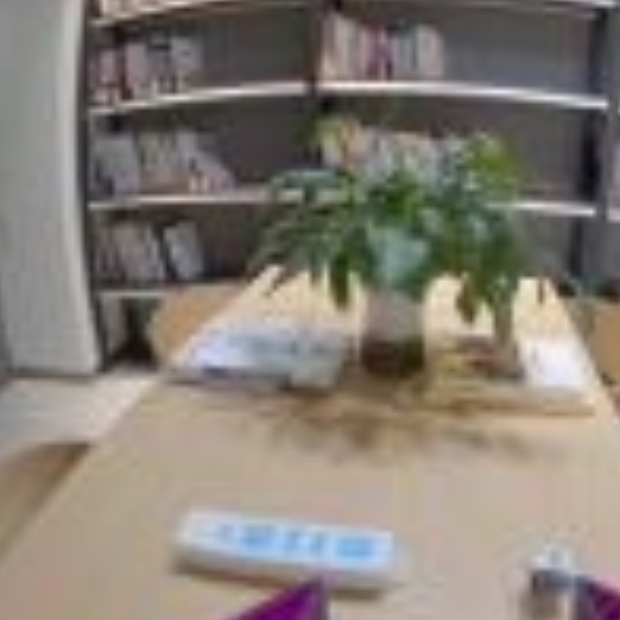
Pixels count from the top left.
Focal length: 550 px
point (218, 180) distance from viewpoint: 2.32 meters
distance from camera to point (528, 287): 1.18 meters
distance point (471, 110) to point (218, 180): 1.09 meters
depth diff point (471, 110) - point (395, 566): 1.64 meters
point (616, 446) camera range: 0.59 meters
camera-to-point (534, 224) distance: 2.15 meters
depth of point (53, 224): 2.30 meters
